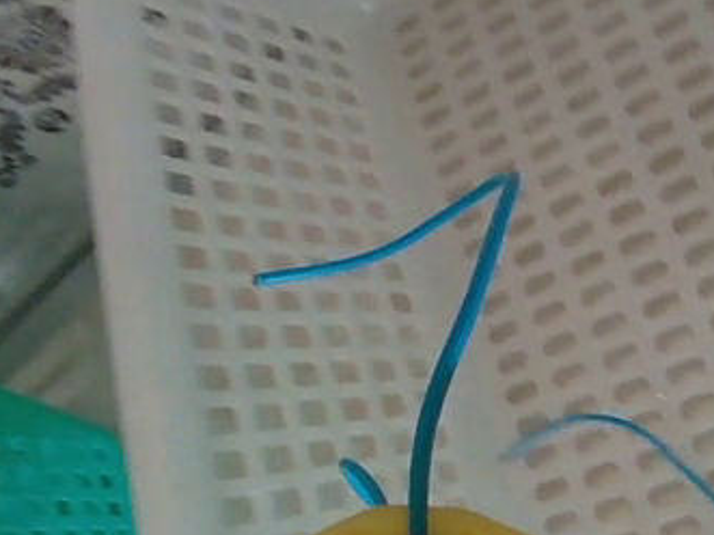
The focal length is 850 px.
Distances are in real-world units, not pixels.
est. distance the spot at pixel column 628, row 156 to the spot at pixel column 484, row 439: 9cm
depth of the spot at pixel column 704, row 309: 22cm
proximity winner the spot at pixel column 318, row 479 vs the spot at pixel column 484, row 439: the spot at pixel column 318, row 479
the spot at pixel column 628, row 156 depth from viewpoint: 24cm
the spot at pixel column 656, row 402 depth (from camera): 23cm
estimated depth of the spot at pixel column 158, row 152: 22cm
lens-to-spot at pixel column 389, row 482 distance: 23cm
